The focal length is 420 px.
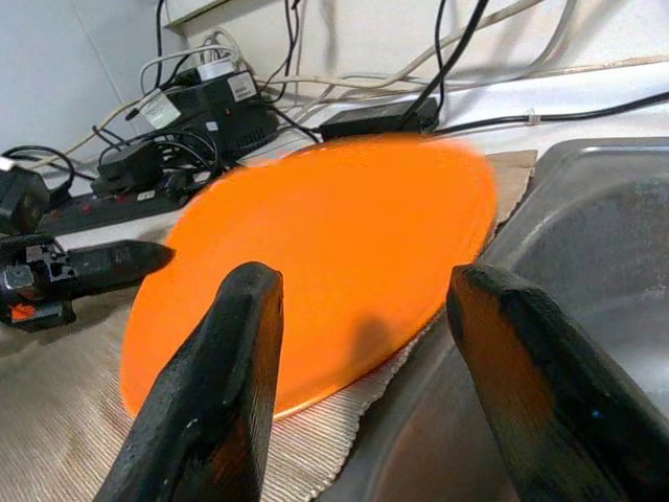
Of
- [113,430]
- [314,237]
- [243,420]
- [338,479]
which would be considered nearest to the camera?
[243,420]

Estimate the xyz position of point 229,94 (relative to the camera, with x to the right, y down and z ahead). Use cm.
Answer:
(-14.2, -20.7, 58.9)

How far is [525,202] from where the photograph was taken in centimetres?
26.8

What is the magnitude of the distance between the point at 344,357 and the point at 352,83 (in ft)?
1.38

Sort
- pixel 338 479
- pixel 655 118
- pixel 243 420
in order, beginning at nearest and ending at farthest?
pixel 243 420
pixel 338 479
pixel 655 118

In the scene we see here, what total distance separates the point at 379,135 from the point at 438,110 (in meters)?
0.07

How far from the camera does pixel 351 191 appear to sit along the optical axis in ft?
0.97

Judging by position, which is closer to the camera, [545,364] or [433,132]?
[545,364]

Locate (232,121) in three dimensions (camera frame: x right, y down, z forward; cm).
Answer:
(-13.9, -17.2, 59.8)

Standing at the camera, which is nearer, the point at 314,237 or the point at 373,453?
the point at 373,453

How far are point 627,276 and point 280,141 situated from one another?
44.9 cm

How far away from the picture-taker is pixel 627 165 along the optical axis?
0.910 ft

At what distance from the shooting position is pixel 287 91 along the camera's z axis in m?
0.62

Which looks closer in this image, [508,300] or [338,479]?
[508,300]

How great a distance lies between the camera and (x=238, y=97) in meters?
0.60

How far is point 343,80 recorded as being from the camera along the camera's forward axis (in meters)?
0.54

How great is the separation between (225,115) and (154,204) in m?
0.17

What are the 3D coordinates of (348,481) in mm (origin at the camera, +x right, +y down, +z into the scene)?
(6, 82, 144)

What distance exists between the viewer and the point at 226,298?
3.08 inches

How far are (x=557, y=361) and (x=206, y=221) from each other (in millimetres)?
308

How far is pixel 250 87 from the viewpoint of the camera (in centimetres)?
60.9

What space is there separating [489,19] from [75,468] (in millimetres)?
414

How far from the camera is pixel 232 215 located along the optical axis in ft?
1.11
